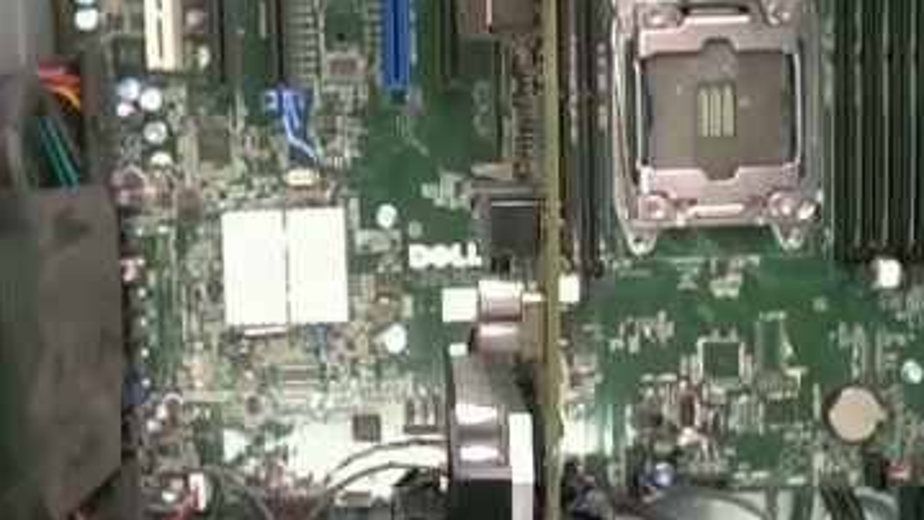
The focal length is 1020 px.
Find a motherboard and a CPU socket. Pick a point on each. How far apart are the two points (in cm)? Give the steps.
Motherboard: pixel (304, 114), depth ≈ 36.7 cm
CPU socket: pixel (716, 148), depth ≈ 36.8 cm
Gap in the image plane ≈ 15.0 cm
Depth gap = 36.8 - 36.7 = 0.1 cm
Straight-line distance = sqrt(gap in the image plane^2 + depth gap^2) = sqrt(15.0^2 + 0.1^2) = 15.0 cm
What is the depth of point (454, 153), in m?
0.369
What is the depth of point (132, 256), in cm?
36.8
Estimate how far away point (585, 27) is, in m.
0.363
